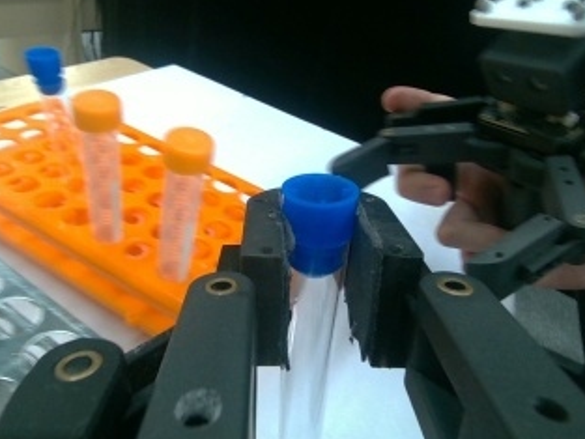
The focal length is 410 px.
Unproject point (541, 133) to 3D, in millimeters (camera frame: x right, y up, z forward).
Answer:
(114, 39, 191)

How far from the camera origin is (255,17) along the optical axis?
1.156m

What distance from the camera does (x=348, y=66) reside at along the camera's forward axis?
106.8cm

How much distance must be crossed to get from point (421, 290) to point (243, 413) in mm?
40

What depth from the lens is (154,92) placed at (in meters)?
0.495

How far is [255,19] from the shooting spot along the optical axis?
1.157 m

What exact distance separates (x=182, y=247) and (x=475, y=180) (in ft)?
0.581

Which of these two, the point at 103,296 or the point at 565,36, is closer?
the point at 565,36

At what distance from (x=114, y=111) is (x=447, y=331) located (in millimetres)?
160

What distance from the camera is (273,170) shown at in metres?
0.419

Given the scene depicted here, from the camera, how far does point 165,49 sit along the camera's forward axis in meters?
1.355

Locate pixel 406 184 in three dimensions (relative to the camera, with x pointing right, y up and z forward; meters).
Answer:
(0.069, 0.022, 0.251)

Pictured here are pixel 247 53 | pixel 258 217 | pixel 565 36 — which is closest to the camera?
pixel 258 217

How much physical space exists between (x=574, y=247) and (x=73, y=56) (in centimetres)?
189.8

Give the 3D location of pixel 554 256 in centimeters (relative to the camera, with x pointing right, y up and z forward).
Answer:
(9.7, -1.4, 15.6)

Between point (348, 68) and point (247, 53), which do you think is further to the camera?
point (247, 53)

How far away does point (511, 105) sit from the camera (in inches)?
8.20

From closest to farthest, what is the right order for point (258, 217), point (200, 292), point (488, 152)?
1. point (200, 292)
2. point (258, 217)
3. point (488, 152)

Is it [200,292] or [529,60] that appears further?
[529,60]

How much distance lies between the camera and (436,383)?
0.073 meters

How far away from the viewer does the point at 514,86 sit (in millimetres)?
192

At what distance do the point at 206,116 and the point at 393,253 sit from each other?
1.425 feet

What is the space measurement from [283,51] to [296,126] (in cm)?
72.9
